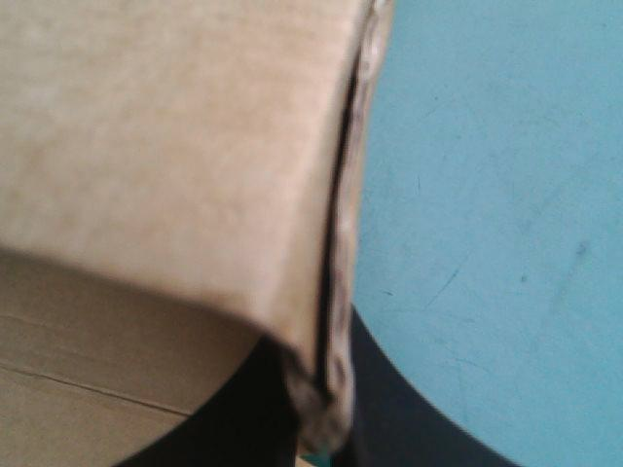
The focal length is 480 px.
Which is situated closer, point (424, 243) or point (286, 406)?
point (286, 406)

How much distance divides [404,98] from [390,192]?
5.7 centimetres

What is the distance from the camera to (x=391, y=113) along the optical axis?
0.28 metres

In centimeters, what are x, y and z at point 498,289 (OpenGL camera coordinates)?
(10.2, -4.3, -26.2)

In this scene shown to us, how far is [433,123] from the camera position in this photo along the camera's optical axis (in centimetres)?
28.1

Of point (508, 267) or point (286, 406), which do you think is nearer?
point (286, 406)

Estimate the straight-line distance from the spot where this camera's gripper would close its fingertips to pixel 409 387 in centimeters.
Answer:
4.3

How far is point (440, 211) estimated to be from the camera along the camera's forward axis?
0.27m

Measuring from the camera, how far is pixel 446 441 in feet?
0.21

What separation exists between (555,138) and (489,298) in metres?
0.10

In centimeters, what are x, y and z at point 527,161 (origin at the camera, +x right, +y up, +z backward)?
(12.4, 2.8, -27.7)

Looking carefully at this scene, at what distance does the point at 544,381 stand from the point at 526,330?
27 millimetres

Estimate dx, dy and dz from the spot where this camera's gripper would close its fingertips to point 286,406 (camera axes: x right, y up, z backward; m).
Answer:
(-0.005, 0.001, 0.045)

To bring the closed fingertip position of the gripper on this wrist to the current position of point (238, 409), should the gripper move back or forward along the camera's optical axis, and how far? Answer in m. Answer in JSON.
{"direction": "back", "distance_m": 0.049}

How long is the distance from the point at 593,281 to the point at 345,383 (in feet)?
0.76

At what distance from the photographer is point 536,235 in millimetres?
268

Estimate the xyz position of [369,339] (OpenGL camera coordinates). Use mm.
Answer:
(12, -26, -97)

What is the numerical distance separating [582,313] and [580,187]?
0.07 m

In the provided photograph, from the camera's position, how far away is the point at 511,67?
0.947 feet

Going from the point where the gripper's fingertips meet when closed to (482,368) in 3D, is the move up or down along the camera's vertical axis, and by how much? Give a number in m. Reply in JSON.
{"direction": "down", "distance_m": 0.050}

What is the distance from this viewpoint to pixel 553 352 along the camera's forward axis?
255 mm

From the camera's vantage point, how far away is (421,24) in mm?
294

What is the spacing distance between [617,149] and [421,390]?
0.18 m

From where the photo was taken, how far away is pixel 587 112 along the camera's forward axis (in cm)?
28.4

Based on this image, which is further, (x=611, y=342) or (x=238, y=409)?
(x=611, y=342)
